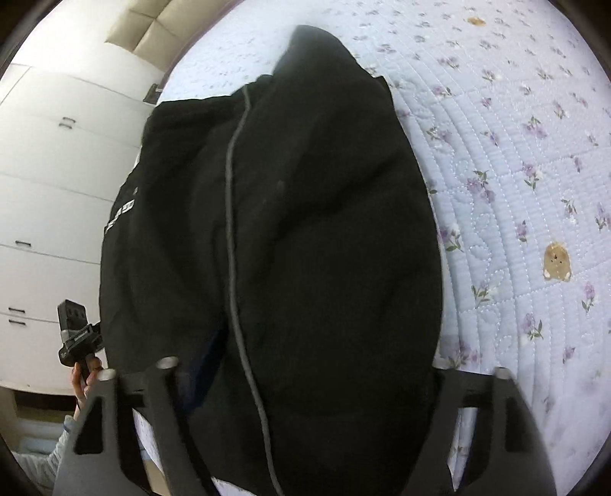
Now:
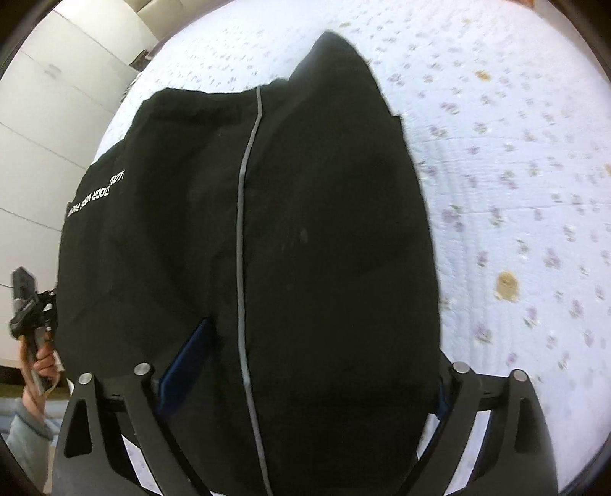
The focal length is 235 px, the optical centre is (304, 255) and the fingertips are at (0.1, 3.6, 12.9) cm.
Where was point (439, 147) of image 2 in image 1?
[448, 107]
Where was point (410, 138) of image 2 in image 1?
[414, 105]
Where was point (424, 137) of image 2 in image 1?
[429, 101]
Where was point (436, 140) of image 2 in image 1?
[443, 100]
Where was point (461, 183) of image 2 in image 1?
[481, 143]
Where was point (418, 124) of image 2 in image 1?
[420, 88]
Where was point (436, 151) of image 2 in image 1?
[445, 112]
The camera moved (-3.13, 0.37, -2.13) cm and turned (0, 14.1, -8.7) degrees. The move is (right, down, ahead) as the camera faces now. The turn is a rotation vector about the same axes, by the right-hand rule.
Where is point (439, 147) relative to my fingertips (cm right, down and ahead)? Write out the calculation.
Match in image 1: (448, 107)
Lens distortion: too large to triangulate
Depth by eye ≈ 16.4 cm
Right of the camera ≈ 11.8 cm
Down from the camera ≈ -9.5 cm
From the fingertips = (right, down, depth) - fingertips = (11.8, -9.5, 16.4) - (0.1, 3.6, 12.9) = (11.7, -13.1, 3.5) cm
Between the fingers? no
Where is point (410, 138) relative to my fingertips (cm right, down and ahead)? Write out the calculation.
Match in image 1: (414, 105)
Lens distortion: too large to triangulate
Depth by eye ≈ 17.5 cm
Right of the camera ≈ 9.5 cm
Down from the camera ≈ -10.5 cm
From the fingertips = (right, down, depth) - fingertips = (9.5, -10.5, 17.5) - (0.1, 3.6, 12.9) = (9.4, -14.1, 4.6) cm
Between the fingers? no
